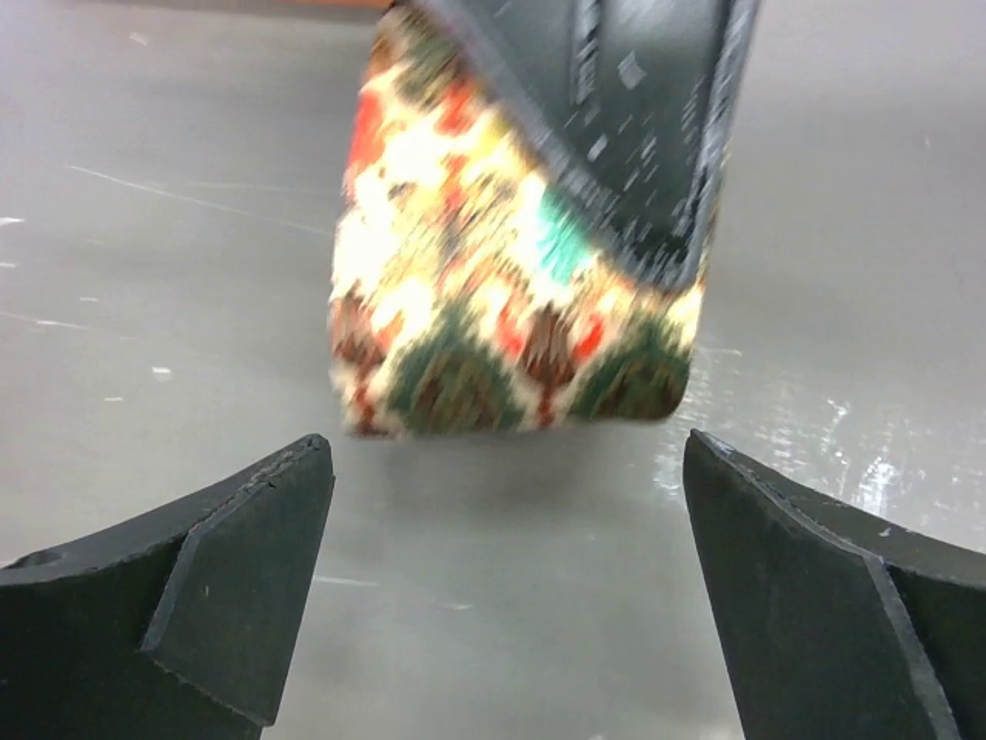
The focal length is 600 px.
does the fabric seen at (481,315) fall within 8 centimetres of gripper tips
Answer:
Yes.
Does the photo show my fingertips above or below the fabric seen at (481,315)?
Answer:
Below.
